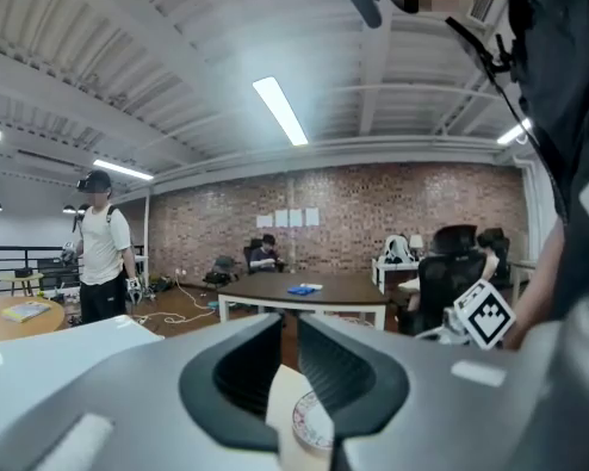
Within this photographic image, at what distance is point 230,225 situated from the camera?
3.301 meters

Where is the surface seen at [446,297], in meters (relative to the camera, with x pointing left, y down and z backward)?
(-0.842, 0.350, -0.819)

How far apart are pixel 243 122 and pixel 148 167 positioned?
9.128ft

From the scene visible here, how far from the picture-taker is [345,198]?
9.445ft

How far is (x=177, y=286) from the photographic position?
3.428m

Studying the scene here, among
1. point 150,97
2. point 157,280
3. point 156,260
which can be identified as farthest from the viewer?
point 156,260

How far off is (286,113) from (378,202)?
2001mm

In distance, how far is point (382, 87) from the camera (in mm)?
1327

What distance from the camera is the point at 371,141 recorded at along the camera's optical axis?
2411mm

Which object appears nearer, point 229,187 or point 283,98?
point 283,98

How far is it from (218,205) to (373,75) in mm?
3236

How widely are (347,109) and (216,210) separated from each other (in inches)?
114.57

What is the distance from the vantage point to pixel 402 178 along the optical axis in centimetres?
268.1

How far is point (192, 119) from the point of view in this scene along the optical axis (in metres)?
2.165

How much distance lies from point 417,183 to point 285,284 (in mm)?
2741

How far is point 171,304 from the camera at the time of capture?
2471 millimetres

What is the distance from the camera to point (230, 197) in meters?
3.316

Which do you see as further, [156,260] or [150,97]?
[156,260]

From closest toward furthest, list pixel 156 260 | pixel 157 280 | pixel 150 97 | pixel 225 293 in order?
pixel 225 293
pixel 150 97
pixel 157 280
pixel 156 260

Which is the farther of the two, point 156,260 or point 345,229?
point 156,260

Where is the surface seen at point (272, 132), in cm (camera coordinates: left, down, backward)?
(35.9, -172.5, -275.7)

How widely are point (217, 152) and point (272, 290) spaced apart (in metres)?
3.225

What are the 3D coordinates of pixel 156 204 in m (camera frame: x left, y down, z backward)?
(3.441, -0.754, -3.786)
